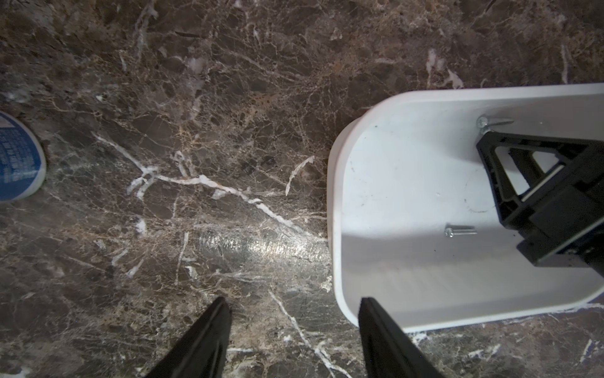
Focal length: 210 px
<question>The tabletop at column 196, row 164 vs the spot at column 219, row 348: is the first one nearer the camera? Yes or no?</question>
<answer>no</answer>
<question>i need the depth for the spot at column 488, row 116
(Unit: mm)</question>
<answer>178 mm</answer>
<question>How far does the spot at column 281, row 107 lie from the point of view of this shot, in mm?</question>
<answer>172 mm</answer>
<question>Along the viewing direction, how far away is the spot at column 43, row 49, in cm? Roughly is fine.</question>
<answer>15 cm</answer>
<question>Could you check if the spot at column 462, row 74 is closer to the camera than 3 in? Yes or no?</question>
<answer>no</answer>
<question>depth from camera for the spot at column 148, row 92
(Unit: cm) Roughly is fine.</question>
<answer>16 cm</answer>
